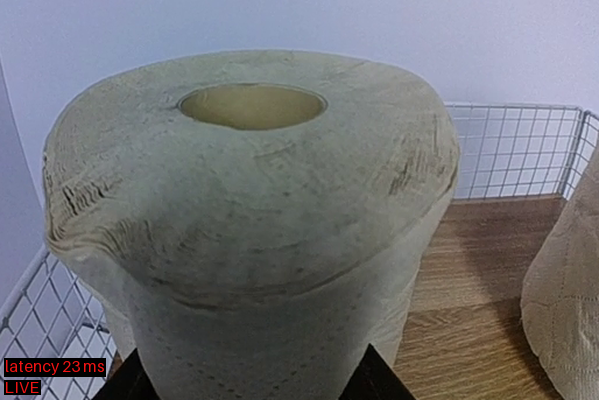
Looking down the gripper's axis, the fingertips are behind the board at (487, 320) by 4 cm.
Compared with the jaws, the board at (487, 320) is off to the right.
